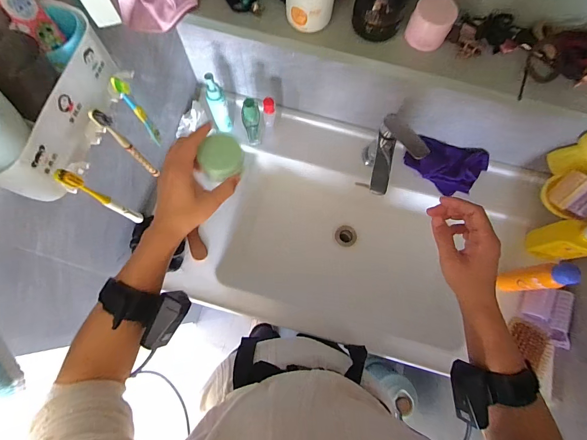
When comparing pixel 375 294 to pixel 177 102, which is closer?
pixel 177 102

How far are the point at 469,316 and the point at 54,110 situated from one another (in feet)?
1.671

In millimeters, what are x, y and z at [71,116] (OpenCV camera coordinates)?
(-244, -115, 345)

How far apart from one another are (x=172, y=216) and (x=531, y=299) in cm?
70.4

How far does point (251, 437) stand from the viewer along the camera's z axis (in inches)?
10.31

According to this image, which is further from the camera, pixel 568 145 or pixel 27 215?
pixel 568 145

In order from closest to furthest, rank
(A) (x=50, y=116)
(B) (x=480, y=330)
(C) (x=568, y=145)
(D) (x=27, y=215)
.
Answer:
(A) (x=50, y=116)
(B) (x=480, y=330)
(D) (x=27, y=215)
(C) (x=568, y=145)

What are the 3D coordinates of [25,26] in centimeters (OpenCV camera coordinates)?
(-27.8, -20.1, 32.5)

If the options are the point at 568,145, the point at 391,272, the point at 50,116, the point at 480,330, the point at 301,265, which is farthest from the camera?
the point at 301,265

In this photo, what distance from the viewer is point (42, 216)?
1.411 ft

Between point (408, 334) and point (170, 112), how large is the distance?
0.763 meters

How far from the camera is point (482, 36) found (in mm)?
402

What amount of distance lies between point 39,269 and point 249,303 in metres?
0.360

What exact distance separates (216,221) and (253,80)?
0.323m

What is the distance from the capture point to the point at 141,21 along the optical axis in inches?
16.20

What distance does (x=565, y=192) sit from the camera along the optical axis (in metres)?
0.590

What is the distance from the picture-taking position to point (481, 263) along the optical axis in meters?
0.348

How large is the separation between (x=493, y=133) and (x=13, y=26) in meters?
0.790

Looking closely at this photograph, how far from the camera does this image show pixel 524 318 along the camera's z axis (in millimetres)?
649

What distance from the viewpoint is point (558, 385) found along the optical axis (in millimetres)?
627

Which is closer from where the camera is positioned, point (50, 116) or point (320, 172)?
point (50, 116)

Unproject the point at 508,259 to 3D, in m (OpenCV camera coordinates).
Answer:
(0.453, 0.084, 0.660)

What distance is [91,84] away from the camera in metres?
0.360
